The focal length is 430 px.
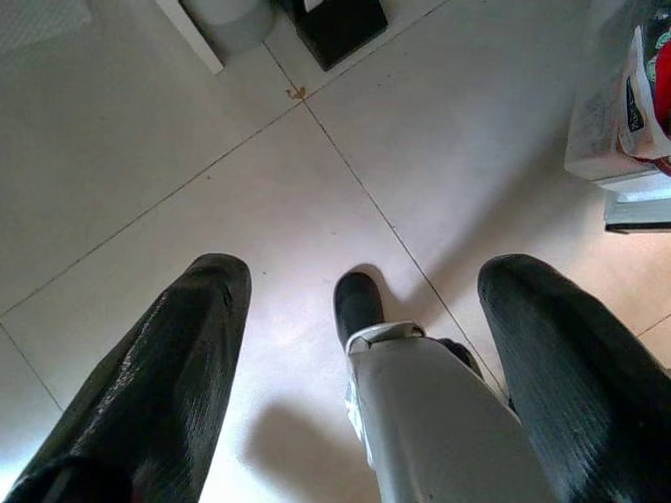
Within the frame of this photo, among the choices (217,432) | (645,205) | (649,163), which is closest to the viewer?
(217,432)

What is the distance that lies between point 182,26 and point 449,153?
0.39 m

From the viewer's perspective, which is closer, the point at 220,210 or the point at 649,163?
the point at 649,163

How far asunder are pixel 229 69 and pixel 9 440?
64.8cm

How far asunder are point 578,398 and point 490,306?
37 mm

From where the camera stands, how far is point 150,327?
0.07 metres

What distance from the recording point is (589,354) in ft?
0.21

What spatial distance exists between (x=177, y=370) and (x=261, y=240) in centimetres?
57.9

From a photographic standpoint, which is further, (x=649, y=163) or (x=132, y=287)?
(x=132, y=287)

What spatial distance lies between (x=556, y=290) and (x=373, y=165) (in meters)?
0.57

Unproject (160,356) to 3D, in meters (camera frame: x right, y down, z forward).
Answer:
(-0.026, 0.016, 0.061)

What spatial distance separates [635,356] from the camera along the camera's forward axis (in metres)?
0.06

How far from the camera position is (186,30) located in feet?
1.64

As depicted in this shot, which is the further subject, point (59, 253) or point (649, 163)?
point (59, 253)

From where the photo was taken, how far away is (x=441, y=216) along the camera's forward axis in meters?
0.63

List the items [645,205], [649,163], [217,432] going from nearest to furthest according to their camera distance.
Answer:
[217,432], [649,163], [645,205]

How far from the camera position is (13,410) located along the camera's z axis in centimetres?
63.7

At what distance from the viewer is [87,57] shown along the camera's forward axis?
2.045 feet

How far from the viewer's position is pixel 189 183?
0.63 metres

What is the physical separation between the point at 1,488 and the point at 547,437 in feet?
2.78

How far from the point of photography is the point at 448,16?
62.0 centimetres

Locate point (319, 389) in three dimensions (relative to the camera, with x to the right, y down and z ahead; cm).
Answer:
(-2.9, 21.2, 63.5)

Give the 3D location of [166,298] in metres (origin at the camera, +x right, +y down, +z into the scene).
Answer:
(-0.030, 0.009, 0.074)
